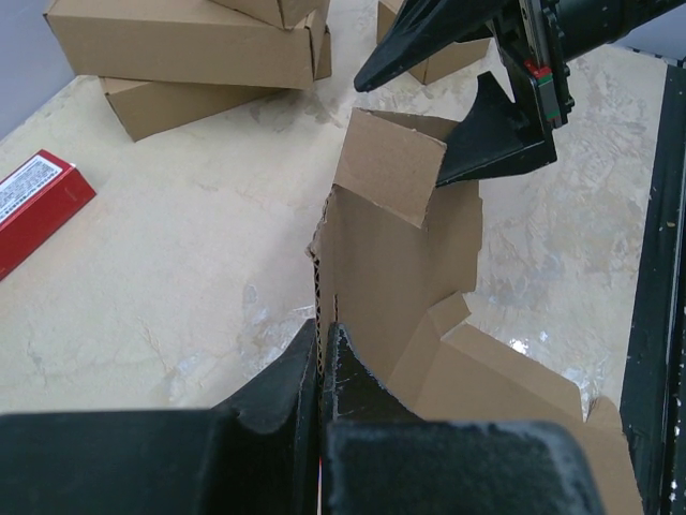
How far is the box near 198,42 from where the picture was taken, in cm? 40.3
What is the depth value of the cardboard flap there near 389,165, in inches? 5.4
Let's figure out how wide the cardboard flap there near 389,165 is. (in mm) 34
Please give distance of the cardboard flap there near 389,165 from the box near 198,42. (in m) 0.358
